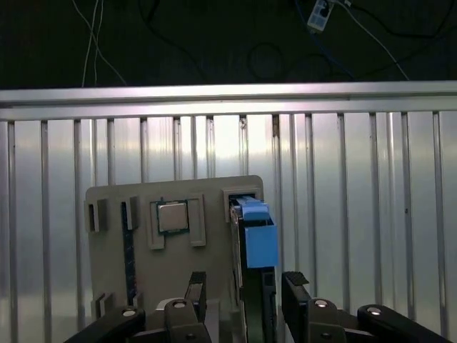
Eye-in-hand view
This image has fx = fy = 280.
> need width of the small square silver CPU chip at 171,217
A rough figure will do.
About 3 centimeters.
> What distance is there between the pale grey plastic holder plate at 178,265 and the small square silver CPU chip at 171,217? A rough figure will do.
About 6 centimeters.
